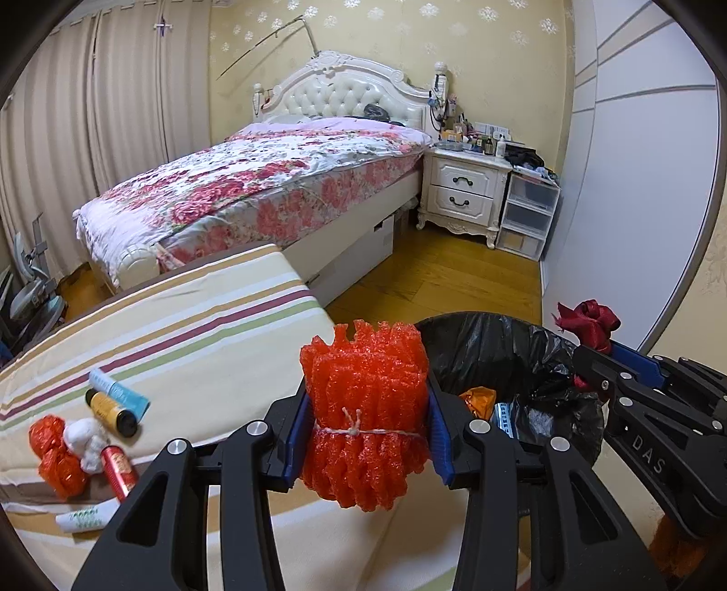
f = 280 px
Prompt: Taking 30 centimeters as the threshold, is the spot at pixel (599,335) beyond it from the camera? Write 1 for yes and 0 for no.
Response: 0

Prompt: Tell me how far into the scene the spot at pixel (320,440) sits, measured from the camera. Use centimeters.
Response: Close to 8.2 centimeters.

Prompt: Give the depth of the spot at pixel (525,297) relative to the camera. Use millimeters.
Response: Roughly 1274 millimeters from the viewpoint.

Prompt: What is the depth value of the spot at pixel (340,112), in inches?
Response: Maybe 72.4 inches.

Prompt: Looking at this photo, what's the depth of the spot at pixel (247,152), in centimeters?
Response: Looks like 114.0 centimeters.

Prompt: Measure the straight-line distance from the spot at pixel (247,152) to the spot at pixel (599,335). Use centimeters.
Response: 147.4 centimeters

